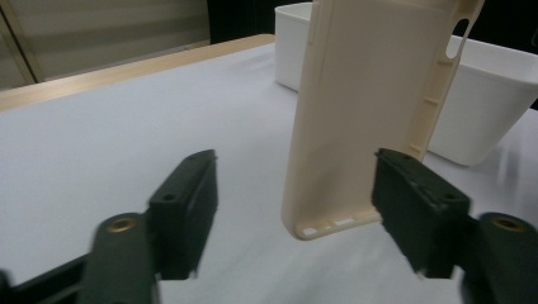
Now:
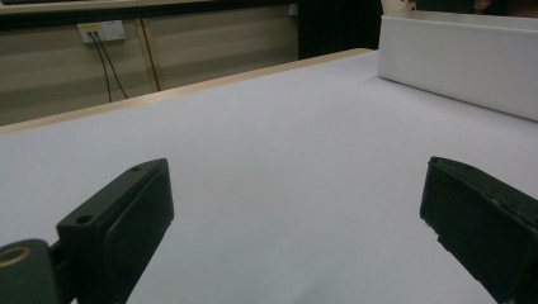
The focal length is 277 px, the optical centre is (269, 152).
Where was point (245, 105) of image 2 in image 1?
[82, 136]
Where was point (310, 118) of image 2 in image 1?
[173, 157]
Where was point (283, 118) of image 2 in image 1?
[134, 159]
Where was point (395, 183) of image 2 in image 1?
[268, 281]
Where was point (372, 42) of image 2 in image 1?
hidden
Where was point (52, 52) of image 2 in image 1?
out of view
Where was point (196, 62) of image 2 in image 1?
[79, 32]
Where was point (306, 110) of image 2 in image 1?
[171, 142]
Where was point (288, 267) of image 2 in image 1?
out of view
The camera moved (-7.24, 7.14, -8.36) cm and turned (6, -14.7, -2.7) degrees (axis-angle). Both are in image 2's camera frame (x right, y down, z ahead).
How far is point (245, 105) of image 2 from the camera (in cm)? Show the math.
In image 1: (82, 136)
Lens distortion: small
With the camera's turn undone = (82, 136) rotated by (-6, 14.7, 2.7) degrees = (172, 159)
Parallax in x = 172 - 245 = -73 px
Pixels from centre = 172 - 269 = -97 px
Depth = (focal length * move right - pixels from centre * move ahead) / parallax = (277 * (-7.24) - (-97) * (-8.36)) / (-73) = (-2005.48 - 810.92) / (-73) = -2816.4 / (-73) = 38.6 cm
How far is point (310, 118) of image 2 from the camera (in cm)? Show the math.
In image 1: (173, 157)
Lens distortion: small
With the camera's turn undone = (173, 157) rotated by (-6, 14.7, 2.7) degrees = (246, 183)
Parallax in y = 183 - 118 = 65 px
Pixels from centre = 183 - 152 = 31 px
Depth = (focal length * move down - pixels from centre * move ahead) / parallax = (277 * 7.14 - 31 * (-8.36)) / 65 = (1977.78 - (-259.16)) / 65 = 2236.94 / 65 = 34.4 cm
